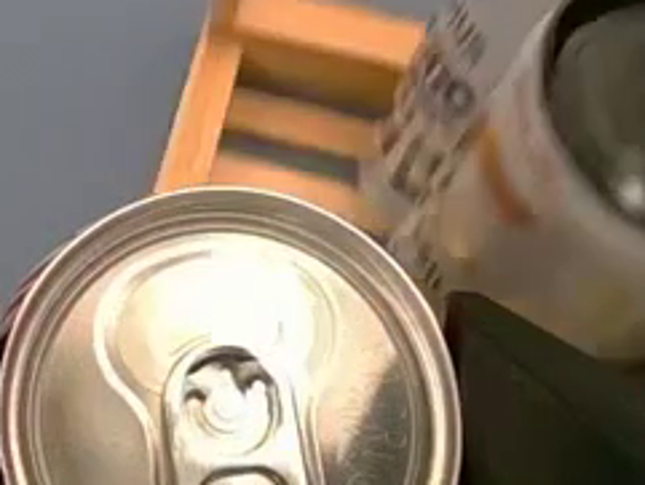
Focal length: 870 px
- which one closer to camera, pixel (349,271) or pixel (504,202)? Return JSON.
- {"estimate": "pixel (349,271)"}
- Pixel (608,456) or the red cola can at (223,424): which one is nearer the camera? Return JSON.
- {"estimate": "pixel (608,456)"}
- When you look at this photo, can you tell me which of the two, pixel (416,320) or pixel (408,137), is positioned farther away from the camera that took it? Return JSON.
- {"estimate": "pixel (408,137)"}
